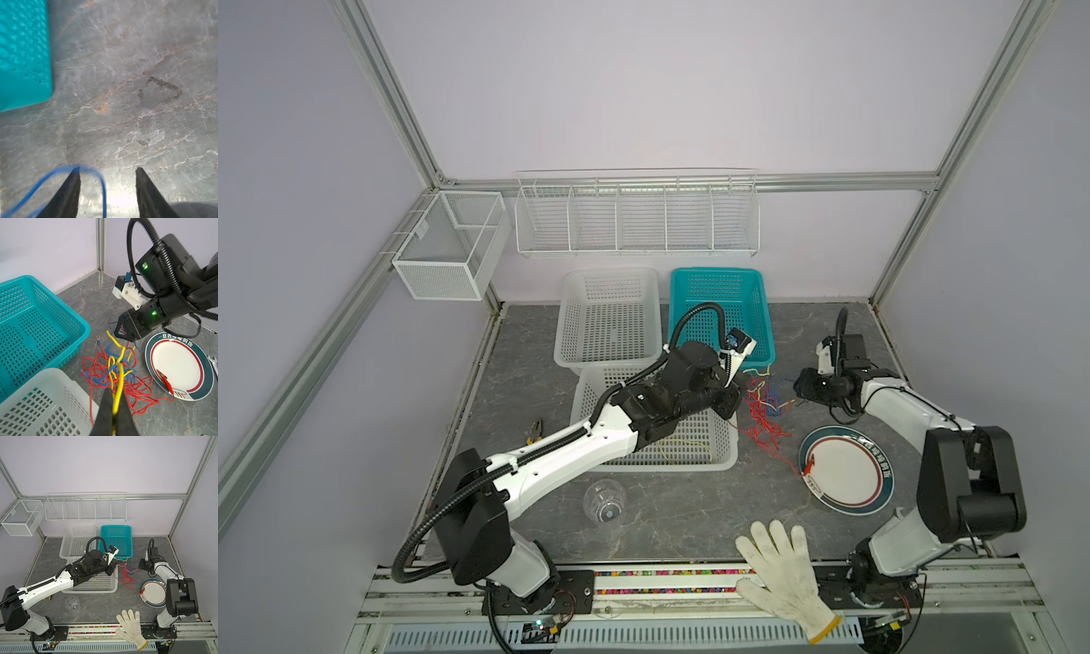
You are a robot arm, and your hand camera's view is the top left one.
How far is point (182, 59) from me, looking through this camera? 0.143 meters.
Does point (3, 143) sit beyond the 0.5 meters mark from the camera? No.
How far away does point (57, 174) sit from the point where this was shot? 0.187 meters.
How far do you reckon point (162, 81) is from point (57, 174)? 0.192 meters.
